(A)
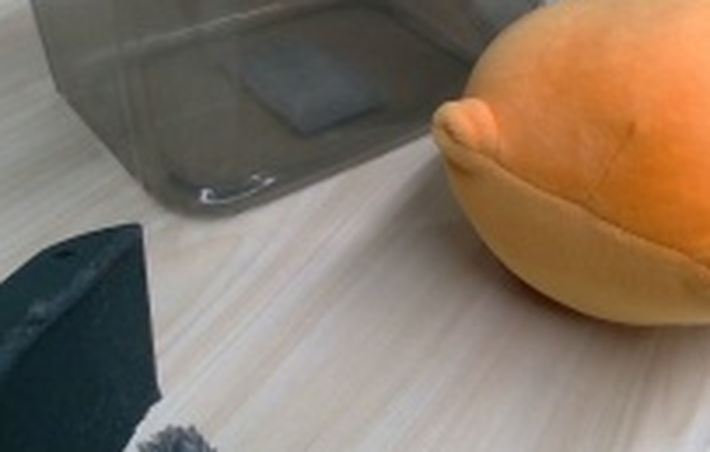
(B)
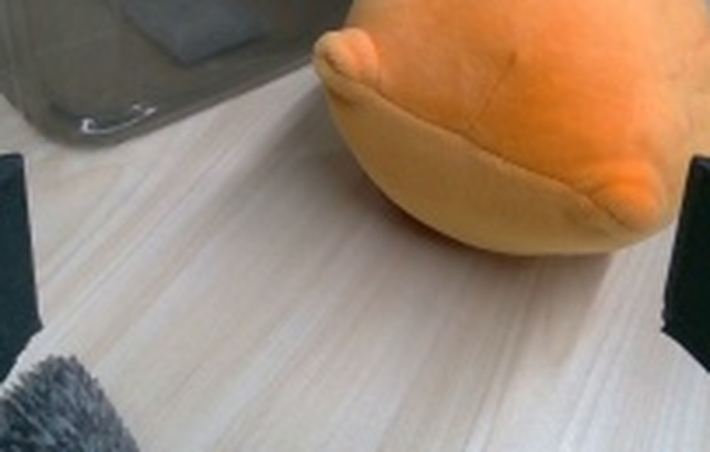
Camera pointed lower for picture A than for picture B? no
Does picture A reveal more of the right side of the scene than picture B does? no
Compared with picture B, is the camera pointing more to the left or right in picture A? left
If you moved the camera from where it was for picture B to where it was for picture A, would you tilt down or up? up
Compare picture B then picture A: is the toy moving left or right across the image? right
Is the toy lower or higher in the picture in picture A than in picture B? lower
